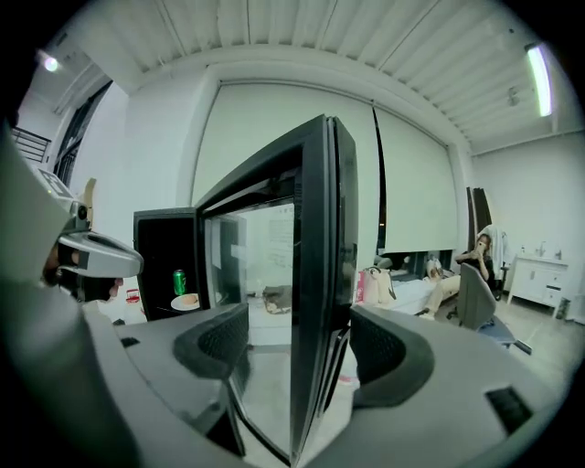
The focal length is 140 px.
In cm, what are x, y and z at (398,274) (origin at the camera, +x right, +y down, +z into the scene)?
(138.6, 53.0, 157.3)

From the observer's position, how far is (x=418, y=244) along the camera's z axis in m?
1.402

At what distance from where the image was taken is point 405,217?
1.342 m

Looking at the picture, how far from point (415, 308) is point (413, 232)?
2.927 ft

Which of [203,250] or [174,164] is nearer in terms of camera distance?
[203,250]

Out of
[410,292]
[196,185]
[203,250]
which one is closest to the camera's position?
[203,250]

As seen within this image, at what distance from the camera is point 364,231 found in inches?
50.53

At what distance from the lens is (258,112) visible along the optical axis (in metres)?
1.037

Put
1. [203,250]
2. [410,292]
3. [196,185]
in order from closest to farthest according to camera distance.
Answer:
[203,250] → [196,185] → [410,292]

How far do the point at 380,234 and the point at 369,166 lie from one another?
728mm

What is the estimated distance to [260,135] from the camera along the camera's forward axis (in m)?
1.053

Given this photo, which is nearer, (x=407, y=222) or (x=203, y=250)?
(x=203, y=250)

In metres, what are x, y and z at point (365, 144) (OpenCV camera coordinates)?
(0.754, -0.974, 1.238)

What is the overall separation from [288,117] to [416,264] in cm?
242.3

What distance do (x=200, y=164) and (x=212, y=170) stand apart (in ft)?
0.447

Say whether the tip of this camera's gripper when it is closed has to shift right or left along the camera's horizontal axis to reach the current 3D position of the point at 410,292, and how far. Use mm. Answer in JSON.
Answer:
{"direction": "right", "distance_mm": 1249}

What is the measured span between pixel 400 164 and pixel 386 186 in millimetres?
439

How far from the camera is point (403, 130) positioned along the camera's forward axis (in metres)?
1.312

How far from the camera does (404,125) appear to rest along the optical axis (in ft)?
4.313

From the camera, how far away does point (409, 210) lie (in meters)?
1.352

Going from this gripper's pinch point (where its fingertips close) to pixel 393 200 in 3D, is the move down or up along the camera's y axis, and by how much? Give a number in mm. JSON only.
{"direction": "up", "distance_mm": 432}

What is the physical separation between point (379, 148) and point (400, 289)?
5.207 ft

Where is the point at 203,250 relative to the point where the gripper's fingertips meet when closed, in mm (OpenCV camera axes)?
(-237, -12, 221)

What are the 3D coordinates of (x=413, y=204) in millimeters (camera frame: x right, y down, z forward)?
(1444, -379, 1360)

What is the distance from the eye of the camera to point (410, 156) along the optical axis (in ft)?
4.392

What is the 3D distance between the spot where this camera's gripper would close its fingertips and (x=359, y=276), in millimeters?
1207

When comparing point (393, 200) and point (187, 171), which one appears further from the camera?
point (393, 200)
